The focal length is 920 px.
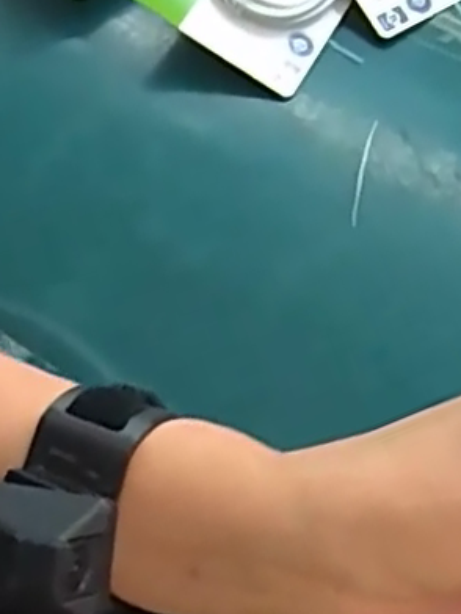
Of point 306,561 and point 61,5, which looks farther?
point 61,5

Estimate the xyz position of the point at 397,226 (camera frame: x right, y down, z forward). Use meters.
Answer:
(0.079, -0.039, 0.438)

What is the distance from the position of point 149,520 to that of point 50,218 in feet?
0.656

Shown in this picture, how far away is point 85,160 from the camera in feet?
1.511

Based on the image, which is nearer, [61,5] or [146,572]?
[146,572]

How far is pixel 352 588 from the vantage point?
28.1cm

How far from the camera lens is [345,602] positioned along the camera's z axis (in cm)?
28.4

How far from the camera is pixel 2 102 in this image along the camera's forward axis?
48.6cm

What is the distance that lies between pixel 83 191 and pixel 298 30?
14.6 cm

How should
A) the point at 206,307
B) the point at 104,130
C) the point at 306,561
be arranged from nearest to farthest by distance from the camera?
the point at 306,561 → the point at 206,307 → the point at 104,130

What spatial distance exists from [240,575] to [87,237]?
7.93 inches

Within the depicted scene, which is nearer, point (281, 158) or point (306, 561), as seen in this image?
point (306, 561)

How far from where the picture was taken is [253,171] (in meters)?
0.453

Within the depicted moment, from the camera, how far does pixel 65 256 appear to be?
433mm

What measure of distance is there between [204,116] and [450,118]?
12.8 centimetres

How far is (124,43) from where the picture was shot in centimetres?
49.5

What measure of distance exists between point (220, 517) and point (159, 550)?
23mm

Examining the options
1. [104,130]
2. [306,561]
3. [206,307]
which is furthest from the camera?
[104,130]

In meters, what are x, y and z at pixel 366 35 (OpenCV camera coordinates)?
(0.075, -0.150, 0.493)

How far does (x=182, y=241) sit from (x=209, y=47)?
0.109m

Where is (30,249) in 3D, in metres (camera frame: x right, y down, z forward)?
(-0.096, -0.028, 0.438)

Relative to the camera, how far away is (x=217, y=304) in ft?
1.393

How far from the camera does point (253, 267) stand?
431 mm
